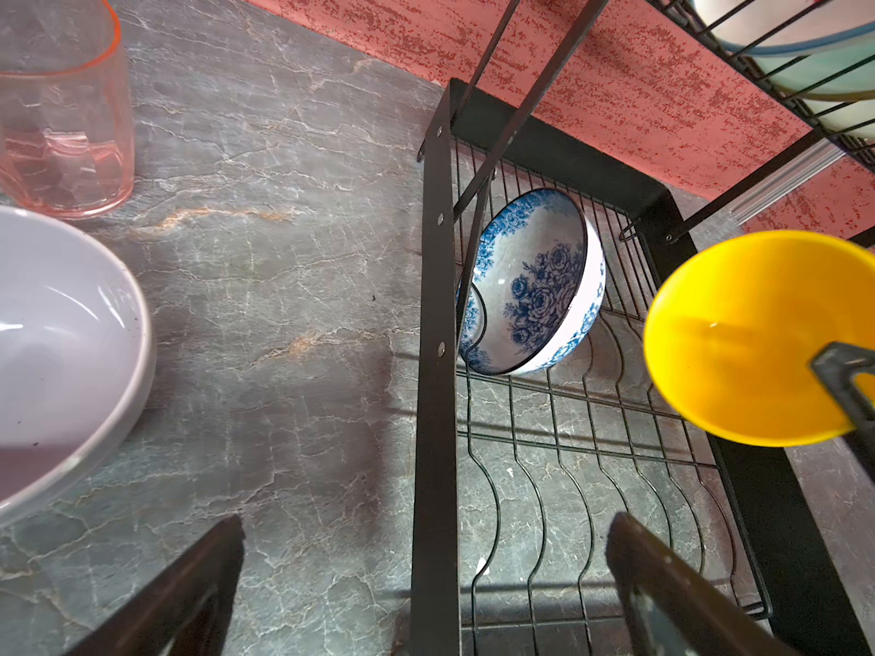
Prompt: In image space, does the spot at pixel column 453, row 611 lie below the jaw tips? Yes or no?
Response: yes

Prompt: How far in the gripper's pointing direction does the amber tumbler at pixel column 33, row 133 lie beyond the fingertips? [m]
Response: ~0.123 m

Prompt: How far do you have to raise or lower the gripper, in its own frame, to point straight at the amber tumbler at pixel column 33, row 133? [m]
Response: 0.086 m up

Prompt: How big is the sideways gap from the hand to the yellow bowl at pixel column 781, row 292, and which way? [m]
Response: 0.212 m right

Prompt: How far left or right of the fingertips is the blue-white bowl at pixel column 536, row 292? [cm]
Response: 8.7 cm right

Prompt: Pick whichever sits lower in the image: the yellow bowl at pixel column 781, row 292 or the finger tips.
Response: the finger tips

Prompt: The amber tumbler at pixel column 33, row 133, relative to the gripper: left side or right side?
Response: left

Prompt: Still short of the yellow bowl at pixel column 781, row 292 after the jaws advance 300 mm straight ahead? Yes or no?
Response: no

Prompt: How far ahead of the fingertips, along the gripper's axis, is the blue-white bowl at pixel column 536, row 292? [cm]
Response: ~19.7 cm

